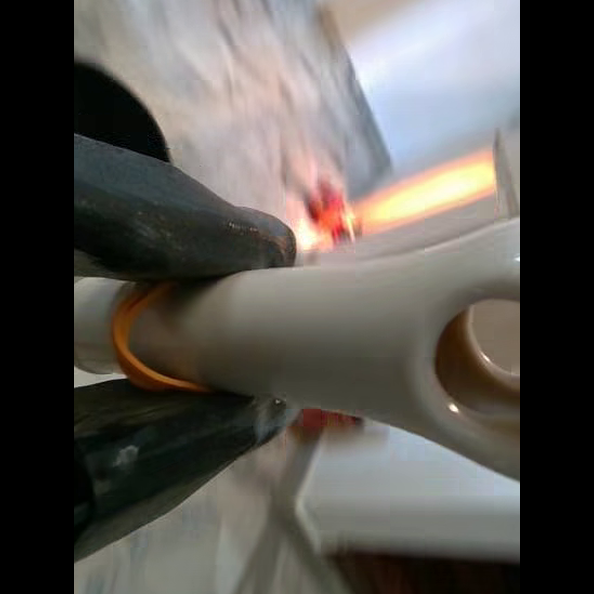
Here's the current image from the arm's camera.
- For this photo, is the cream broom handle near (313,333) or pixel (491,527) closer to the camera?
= cream broom handle near (313,333)
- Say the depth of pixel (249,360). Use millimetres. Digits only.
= 65
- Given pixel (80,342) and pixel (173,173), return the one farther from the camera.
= pixel (80,342)
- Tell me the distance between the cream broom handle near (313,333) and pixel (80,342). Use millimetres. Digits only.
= 61
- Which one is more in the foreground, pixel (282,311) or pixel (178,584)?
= pixel (282,311)
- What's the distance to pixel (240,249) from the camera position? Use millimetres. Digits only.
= 68
